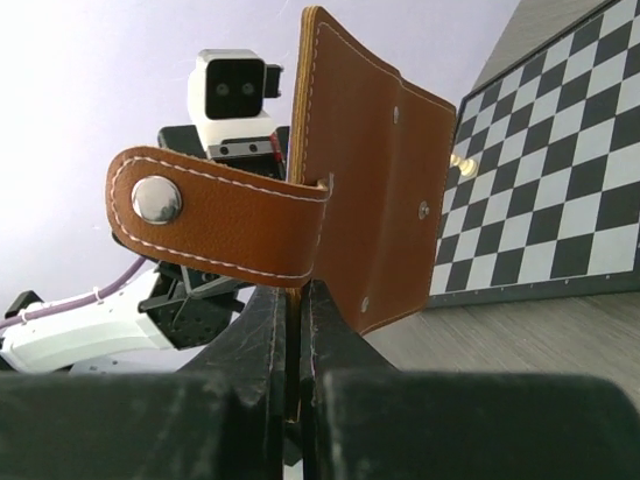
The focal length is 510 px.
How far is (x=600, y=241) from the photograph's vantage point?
37.3 centimetres

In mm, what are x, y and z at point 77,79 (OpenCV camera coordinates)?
(-354, -234, 717)

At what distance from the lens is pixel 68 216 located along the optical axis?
765mm

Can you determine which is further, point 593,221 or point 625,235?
point 593,221

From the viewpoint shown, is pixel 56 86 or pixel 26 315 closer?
pixel 26 315

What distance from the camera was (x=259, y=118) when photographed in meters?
0.349

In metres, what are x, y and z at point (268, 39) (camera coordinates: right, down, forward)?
(-0.077, -0.301, 0.744)

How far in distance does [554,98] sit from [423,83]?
321 mm

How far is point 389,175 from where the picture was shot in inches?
6.59

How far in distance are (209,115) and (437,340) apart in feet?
1.143

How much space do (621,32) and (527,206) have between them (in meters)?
0.178

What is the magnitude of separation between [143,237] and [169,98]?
70.4 cm

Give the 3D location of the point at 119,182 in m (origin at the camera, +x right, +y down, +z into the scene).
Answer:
(-0.039, -0.011, 0.096)

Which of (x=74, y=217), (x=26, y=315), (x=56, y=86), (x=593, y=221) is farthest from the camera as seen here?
(x=74, y=217)

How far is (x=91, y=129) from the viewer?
2.420 ft

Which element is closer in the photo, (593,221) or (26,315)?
(593,221)

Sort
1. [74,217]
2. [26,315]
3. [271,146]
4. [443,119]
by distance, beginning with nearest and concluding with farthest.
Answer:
[443,119]
[271,146]
[26,315]
[74,217]

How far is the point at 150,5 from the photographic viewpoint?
0.705 metres

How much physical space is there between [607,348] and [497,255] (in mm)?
142

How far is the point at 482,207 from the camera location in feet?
1.770

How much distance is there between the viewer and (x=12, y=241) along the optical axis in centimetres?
76.2

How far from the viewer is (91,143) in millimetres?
743

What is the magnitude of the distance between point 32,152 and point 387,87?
73.6cm
